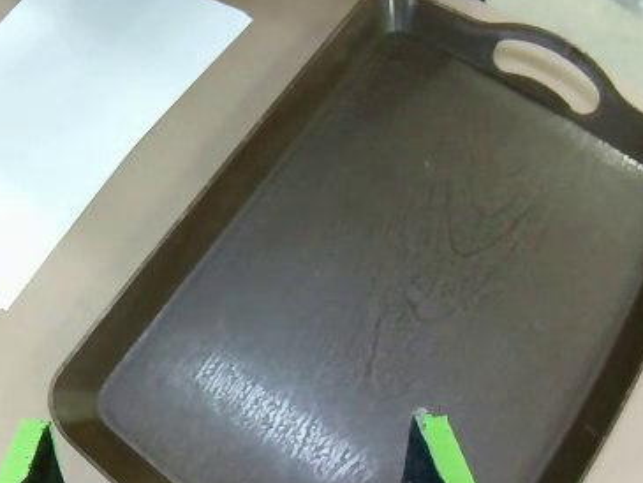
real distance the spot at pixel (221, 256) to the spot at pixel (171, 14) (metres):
0.22
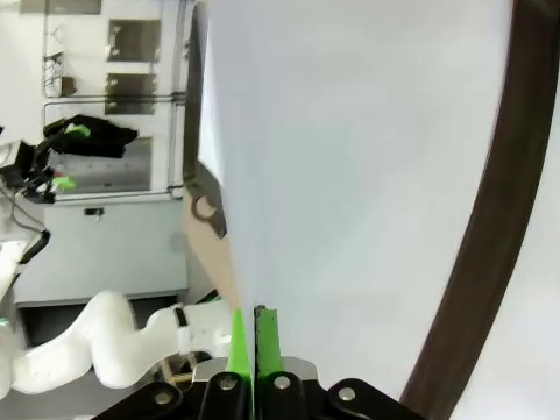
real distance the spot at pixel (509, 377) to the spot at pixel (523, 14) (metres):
0.22
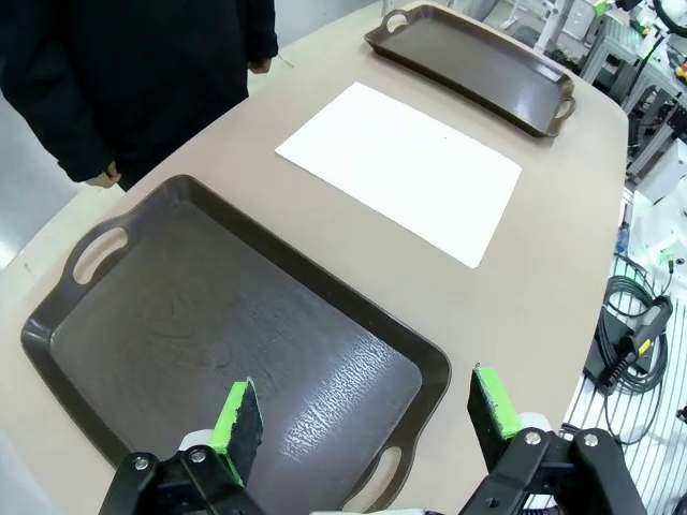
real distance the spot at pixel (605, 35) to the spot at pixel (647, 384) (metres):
1.81
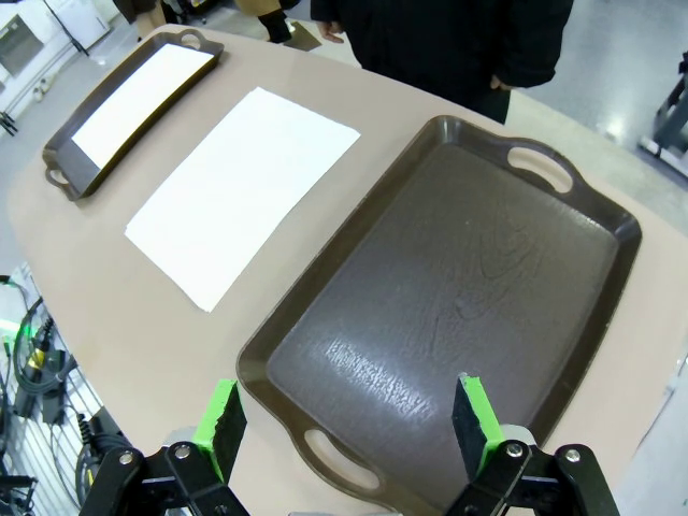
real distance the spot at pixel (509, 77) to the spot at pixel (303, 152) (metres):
0.40
